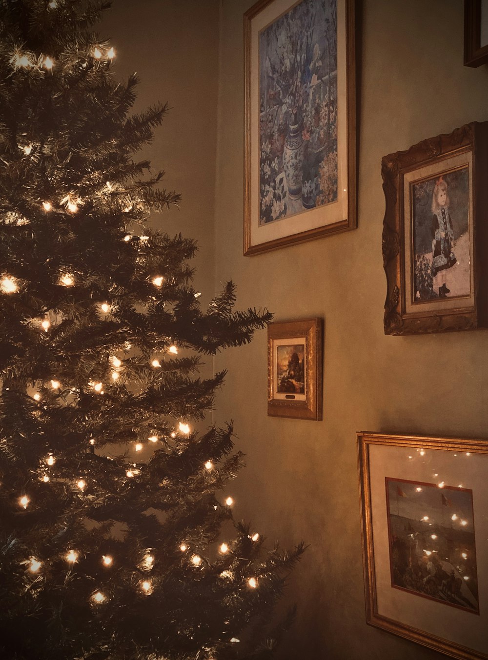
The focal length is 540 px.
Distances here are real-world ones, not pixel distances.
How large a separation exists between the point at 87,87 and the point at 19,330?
30.7 inches

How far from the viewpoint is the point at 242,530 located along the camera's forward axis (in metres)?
1.98

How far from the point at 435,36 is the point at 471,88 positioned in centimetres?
32

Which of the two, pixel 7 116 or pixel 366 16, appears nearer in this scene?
pixel 7 116

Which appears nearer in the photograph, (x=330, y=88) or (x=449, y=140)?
(x=449, y=140)

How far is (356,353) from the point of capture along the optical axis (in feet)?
7.72

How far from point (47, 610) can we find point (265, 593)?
66cm

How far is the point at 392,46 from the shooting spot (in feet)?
7.41

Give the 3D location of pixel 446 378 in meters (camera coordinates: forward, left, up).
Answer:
(1.97, -0.74, -0.18)

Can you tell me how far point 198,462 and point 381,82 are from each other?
5.71 feet

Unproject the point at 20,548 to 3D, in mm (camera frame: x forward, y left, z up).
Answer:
(1460, 600, -588)

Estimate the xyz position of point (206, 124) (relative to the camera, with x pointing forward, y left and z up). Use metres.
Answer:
(3.43, 0.24, 1.30)

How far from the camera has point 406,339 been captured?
2.13 metres

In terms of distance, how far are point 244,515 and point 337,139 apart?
1987 millimetres

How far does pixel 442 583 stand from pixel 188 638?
2.93 feet

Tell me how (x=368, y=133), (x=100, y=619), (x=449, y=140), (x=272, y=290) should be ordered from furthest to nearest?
(x=272, y=290) > (x=368, y=133) > (x=449, y=140) > (x=100, y=619)

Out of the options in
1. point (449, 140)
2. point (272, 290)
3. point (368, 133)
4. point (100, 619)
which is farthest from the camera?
point (272, 290)

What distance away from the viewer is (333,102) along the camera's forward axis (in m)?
2.50

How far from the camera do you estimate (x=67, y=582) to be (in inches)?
60.1

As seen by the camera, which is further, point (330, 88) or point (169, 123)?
point (169, 123)

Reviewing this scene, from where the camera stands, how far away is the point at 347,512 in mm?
2328

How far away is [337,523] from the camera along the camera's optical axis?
7.77ft

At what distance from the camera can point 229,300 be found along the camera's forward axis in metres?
1.78
